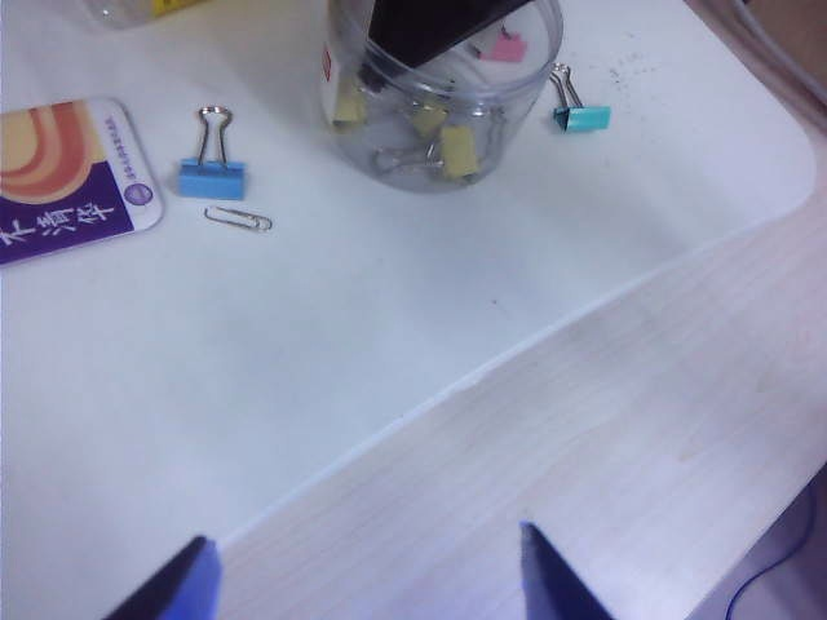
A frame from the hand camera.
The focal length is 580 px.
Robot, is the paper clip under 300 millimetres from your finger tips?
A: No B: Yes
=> B
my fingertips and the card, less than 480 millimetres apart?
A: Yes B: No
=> A
